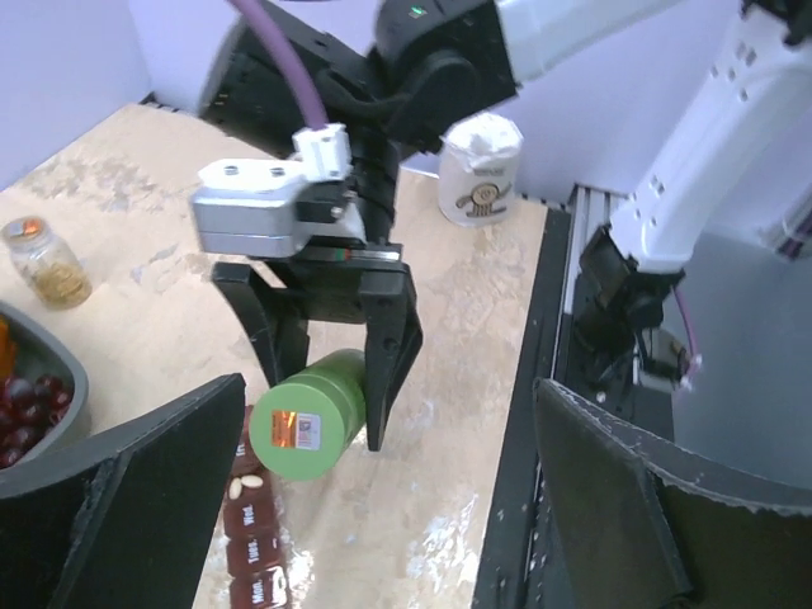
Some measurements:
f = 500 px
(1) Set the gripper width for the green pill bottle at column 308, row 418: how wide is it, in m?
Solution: 0.064 metres.
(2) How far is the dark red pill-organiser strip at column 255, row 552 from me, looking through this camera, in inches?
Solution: 14.8 inches.
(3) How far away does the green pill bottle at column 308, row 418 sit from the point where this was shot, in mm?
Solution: 241 millimetres.
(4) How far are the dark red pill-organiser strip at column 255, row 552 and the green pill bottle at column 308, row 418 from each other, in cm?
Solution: 20.3 centimetres.
